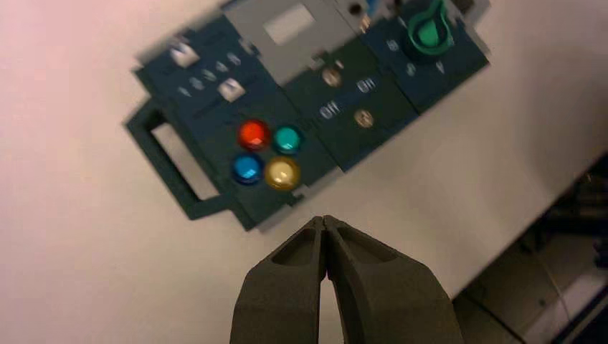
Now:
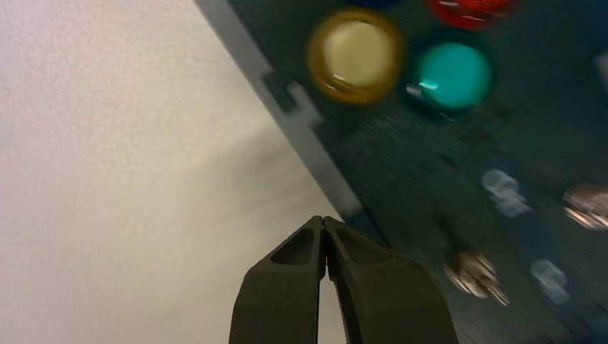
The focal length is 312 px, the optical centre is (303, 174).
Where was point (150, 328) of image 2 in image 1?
[118, 229]
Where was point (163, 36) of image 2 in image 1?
[125, 56]
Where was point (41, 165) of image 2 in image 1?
[53, 132]
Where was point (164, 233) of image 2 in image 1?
[127, 160]
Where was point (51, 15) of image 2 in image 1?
[67, 54]
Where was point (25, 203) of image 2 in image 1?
[40, 156]
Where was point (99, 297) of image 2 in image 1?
[83, 213]
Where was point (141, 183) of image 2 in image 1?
[113, 132]
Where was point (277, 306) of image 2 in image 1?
on the gripper
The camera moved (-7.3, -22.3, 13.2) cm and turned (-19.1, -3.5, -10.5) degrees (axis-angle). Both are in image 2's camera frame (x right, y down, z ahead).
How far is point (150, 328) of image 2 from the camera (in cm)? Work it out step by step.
Match in image 1: (118, 229)
Lens distortion: small
With the camera's turn undone = (118, 229) rotated by (19.1, 3.5, 10.5) degrees = (143, 92)
Parallax in y = 92 - 328 = -236 px
Pixels from centre = 92 - 174 = -82 px
Depth = (focal length * move down - pixels from centre * move ahead) / parallax = (312 * (-22.3) - (-82) * 13.2) / (-236) = (-6957.6 - (-1082.4)) / (-236) = -5875.2 / (-236) = 24.9 cm
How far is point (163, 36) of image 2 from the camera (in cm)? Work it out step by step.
Match in image 1: (125, 56)
Lens distortion: small
With the camera's turn undone = (125, 56) rotated by (19.1, 3.5, 10.5) degrees = (151, -117)
Parallax in y = -117 - 36 = -153 px
Pixels from centre = -117 - 174 = -291 px
Depth = (focal length * move down - pixels from centre * move ahead) / parallax = (312 * (-22.3) - (-291) * 13.2) / (-153) = (-6957.6 - (-3841.2)) / (-153) = -3116.4 / (-153) = 20.4 cm
